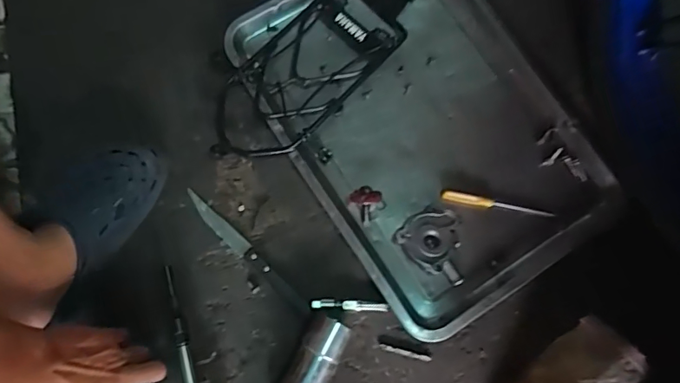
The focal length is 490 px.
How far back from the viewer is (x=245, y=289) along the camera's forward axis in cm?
60.2

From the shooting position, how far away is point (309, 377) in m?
0.546

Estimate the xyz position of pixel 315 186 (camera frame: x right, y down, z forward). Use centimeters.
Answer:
(-3.2, -0.6, 63.8)

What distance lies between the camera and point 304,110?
2.100 feet

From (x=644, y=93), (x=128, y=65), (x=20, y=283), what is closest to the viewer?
(x=20, y=283)

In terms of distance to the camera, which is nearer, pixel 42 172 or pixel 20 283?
pixel 20 283

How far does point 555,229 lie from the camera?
0.623 m

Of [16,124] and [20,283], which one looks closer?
[20,283]

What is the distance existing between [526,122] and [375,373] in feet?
1.245

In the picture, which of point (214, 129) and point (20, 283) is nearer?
point (20, 283)

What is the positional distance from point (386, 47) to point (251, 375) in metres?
0.458

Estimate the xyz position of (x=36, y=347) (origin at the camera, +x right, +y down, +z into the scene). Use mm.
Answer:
(-269, 139, 437)

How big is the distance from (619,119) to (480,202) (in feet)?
0.686

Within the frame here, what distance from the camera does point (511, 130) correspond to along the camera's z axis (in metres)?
0.658

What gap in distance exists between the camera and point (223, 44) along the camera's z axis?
2.147 feet

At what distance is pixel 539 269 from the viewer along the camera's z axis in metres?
0.603

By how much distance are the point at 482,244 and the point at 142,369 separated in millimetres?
420

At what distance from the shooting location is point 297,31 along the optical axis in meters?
0.668

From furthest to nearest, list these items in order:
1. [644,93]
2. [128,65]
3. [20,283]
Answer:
[128,65]
[644,93]
[20,283]

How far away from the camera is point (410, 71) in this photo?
0.673 metres

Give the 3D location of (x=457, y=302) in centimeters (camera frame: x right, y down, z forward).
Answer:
(14.2, 13.5, 59.5)

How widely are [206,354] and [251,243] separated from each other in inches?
5.58

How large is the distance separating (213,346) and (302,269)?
0.137 meters
